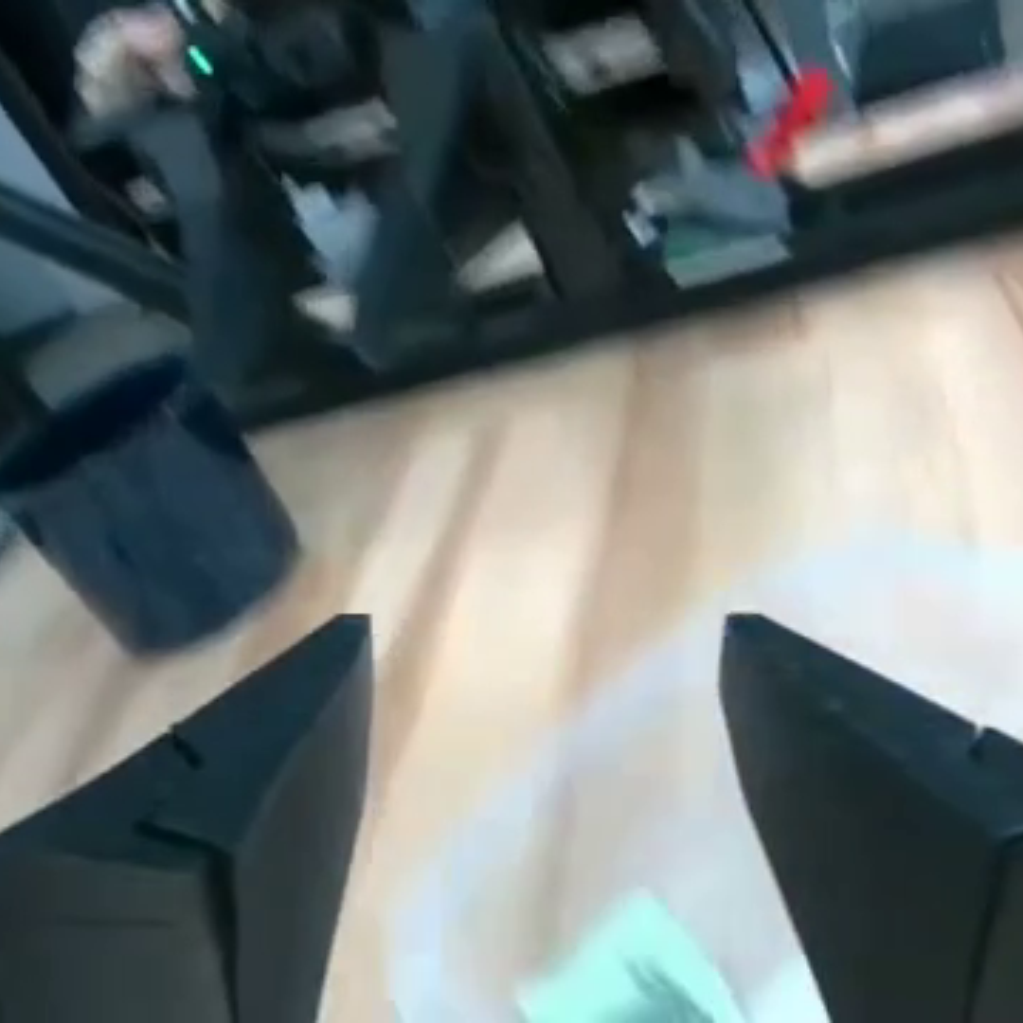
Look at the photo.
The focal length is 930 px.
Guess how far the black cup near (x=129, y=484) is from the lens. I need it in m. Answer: 0.33
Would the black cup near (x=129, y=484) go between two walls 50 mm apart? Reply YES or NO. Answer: NO.
